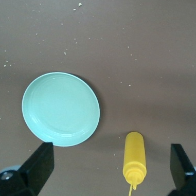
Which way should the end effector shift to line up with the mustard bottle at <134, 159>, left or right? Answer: right
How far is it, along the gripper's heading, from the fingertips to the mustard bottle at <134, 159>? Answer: 0.232 m
